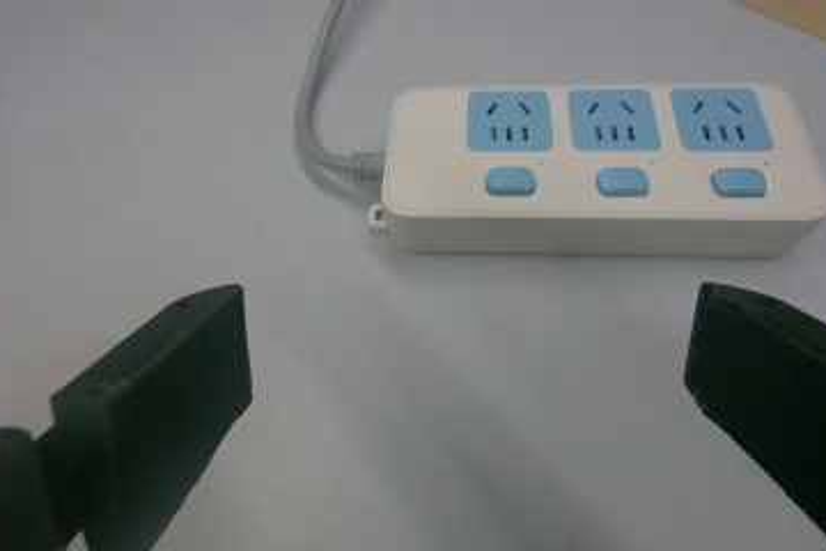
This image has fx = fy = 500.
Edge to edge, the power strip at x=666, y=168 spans 7.1 centimetres.
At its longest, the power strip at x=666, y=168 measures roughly 16.3 centimetres.
